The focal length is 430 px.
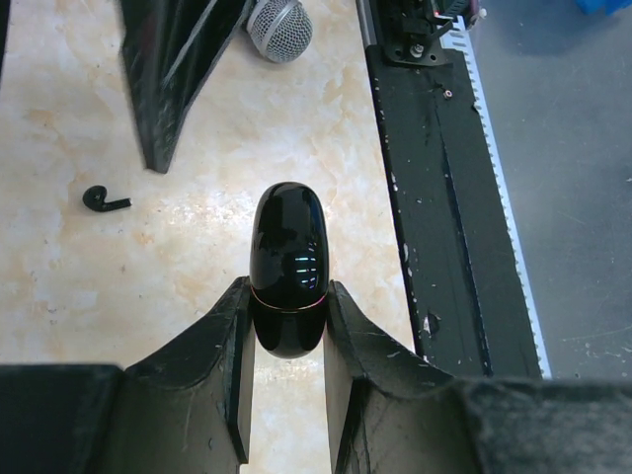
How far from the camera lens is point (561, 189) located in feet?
1.52

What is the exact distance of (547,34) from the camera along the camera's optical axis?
52.9 cm

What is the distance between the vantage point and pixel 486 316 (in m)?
0.38

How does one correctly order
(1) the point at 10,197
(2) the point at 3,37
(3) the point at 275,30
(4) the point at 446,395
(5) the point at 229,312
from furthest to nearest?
(3) the point at 275,30
(1) the point at 10,197
(2) the point at 3,37
(5) the point at 229,312
(4) the point at 446,395

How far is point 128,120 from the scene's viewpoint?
31.4cm

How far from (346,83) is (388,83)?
0.149 ft

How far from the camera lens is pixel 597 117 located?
0.52 metres

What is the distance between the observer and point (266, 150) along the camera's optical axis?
351mm

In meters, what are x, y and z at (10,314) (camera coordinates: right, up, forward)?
(-0.191, -0.049, 0.253)

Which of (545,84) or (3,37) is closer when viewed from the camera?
(3,37)

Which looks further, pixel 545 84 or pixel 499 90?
pixel 545 84

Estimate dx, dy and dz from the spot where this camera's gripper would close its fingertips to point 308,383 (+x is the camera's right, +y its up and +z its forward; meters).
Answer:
(0.004, -0.088, 0.164)

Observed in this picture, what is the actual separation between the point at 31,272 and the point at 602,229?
1.738 feet

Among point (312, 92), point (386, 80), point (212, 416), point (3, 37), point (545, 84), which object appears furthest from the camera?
point (545, 84)

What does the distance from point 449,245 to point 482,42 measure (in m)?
0.25

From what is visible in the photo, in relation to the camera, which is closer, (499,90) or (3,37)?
(3,37)

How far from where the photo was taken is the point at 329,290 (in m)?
0.13

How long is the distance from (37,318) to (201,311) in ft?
0.34

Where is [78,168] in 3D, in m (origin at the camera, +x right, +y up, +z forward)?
(-0.169, 0.049, 0.291)

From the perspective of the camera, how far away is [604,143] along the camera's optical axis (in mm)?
510

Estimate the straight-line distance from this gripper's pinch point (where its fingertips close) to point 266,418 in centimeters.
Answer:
18.3

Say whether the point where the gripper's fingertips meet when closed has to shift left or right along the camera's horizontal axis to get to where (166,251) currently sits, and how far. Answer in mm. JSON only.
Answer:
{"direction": "left", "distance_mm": 97}

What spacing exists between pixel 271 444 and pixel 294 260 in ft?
0.73

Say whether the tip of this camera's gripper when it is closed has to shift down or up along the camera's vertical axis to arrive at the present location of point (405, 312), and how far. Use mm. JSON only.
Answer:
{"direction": "down", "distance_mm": 43}

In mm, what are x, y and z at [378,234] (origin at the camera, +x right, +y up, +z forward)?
(53, 2, 369)

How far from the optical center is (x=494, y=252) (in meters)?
0.40

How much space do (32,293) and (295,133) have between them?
0.23 m
